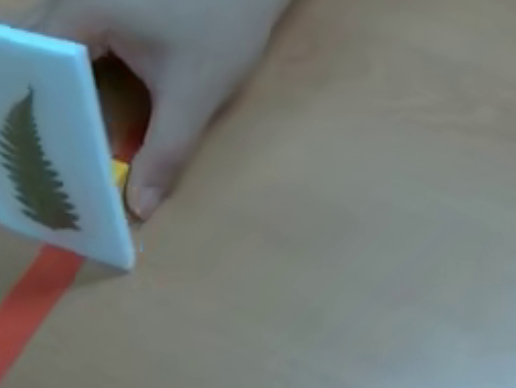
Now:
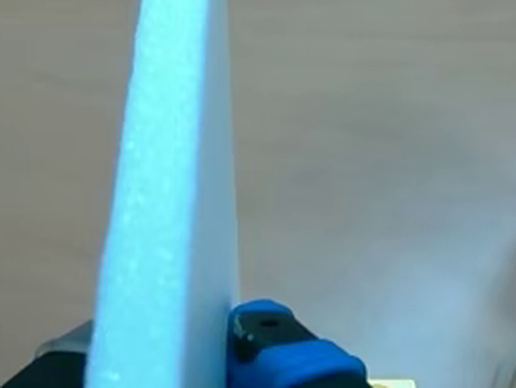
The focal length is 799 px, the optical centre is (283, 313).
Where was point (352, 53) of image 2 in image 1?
out of view
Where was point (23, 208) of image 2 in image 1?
[357, 315]
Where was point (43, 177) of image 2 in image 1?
[377, 291]
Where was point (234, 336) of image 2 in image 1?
on the gripper
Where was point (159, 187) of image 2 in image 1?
moved
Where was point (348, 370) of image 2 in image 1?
on the gripper
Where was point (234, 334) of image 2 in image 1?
on the gripper
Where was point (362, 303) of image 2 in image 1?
out of view
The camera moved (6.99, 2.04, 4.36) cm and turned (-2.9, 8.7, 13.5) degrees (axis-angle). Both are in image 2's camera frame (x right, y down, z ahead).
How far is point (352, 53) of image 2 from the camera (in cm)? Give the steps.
Match in image 1: out of view, so can't triangulate
Depth by eye ~ 31.6 cm
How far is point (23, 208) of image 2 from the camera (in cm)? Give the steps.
Match in image 1: (357, 315)
Lens distortion: small
Corrected for the turn = (357, 315) rotated by (2.9, -8.7, -13.5) degrees = (230, 272)
Disparity in x = 230 - 23 = 207 px
Pixels from centre = 230 - 283 = -53 px
Depth = (focal length * move right - pixels from centre * move ahead) / disparity = (799 * 6.99 - (-53) * 4.36) / 207 = (5585.01 - (-231.08)) / 207 = 5816.09 / 207 = 28.1 cm
